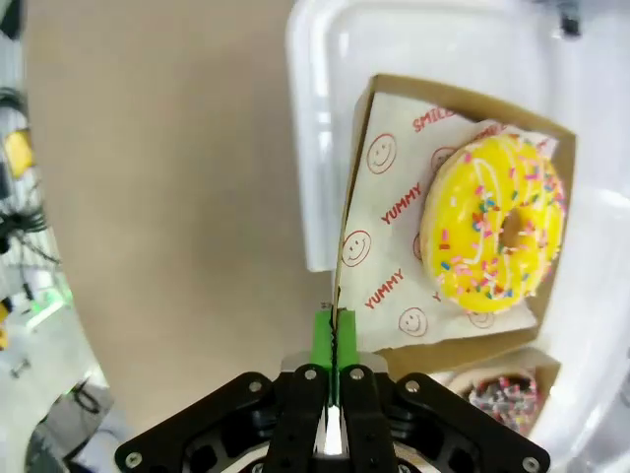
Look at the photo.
Input: please estimate depth for the open cardboard box seen at <358, 176>
A rough figure will do.
Output: about 14 cm
Input: please estimate depth for the surface at <257, 137>
A rough figure will do.
Output: about 22 cm
Input: please estimate depth for the surface at <81, 249>
A rough figure will do.
Output: about 28 cm
Input: please estimate depth for the surface at <220, 318>
A rough figure will do.
Output: about 28 cm
Input: please estimate depth for the surface at <18, 193>
A rough figure will do.
Output: about 42 cm
